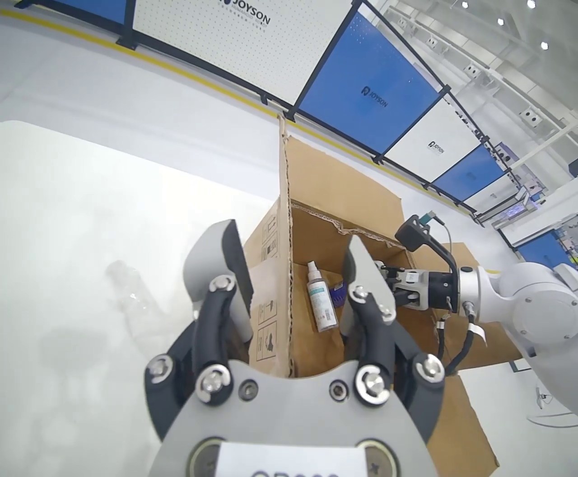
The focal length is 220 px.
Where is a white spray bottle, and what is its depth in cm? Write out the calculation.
Position in the image: (321, 297)
Endpoints: (310, 261), (328, 329)
Span in pixels = √((328 - 310)² + (329 - 261)²) = 70 px
True span ≈ 13.6 cm
Depth = focal length · true span / span in pixels = 220 · 13.6 / 70 = 42.7 cm
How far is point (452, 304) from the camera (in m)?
0.297
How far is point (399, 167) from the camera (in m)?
3.398
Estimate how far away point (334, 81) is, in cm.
212.7
